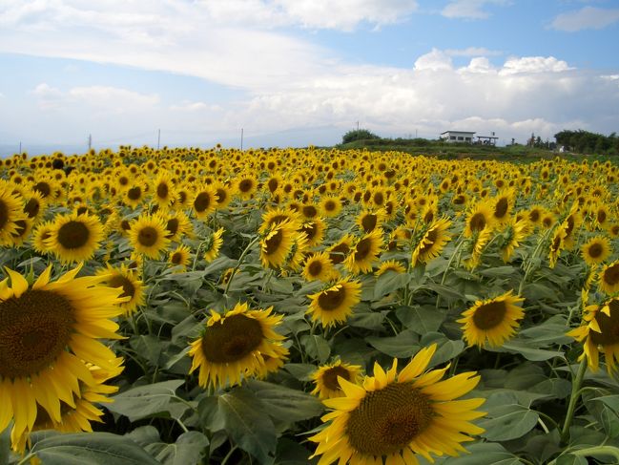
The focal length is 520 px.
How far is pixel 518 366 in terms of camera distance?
278 centimetres

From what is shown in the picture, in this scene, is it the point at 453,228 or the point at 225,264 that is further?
the point at 453,228

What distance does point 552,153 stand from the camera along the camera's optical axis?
3167 centimetres

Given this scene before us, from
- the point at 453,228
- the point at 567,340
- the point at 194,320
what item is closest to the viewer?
the point at 567,340

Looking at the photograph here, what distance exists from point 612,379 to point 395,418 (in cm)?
127

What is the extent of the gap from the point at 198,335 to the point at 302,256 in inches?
63.5

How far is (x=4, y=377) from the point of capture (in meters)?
1.17

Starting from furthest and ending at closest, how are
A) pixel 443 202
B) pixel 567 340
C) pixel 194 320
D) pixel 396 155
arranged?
pixel 396 155, pixel 443 202, pixel 194 320, pixel 567 340

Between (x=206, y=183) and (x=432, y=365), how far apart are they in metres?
5.04

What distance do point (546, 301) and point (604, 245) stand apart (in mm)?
959

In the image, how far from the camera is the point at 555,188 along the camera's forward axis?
901 cm

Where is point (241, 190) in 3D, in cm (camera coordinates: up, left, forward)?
(54, 87, 667)

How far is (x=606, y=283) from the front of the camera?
9.75 feet

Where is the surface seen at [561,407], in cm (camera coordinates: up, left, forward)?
(-83, -120, 247)

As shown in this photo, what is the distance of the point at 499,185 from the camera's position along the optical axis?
29.5 ft

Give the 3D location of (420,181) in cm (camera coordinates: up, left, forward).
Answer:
(83, -182, 854)

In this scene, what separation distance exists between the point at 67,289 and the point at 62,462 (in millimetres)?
368

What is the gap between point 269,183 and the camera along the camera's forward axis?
6715mm

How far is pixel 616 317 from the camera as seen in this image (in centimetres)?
179

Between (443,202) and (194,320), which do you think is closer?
(194,320)

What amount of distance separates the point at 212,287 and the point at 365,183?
4808 mm

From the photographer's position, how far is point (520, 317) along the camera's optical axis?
258 centimetres
